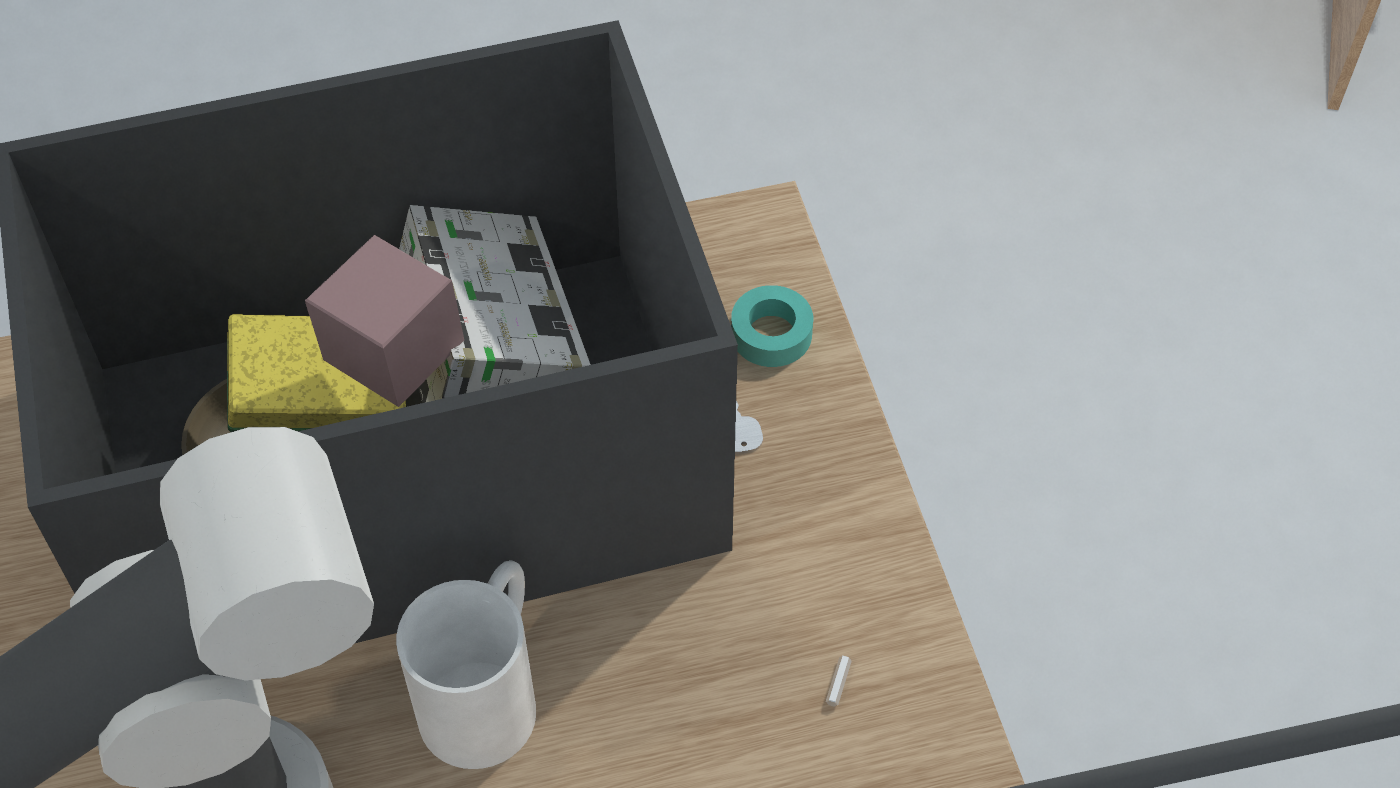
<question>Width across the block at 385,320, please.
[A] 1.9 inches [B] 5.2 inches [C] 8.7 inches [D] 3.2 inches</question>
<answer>[D] 3.2 inches</answer>
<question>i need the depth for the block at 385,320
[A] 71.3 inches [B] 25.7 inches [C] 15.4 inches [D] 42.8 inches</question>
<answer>[D] 42.8 inches</answer>
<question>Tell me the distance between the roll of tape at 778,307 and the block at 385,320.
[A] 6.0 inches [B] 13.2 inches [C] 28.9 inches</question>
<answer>[B] 13.2 inches</answer>
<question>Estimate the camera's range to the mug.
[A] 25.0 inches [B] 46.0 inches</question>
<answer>[B] 46.0 inches</answer>
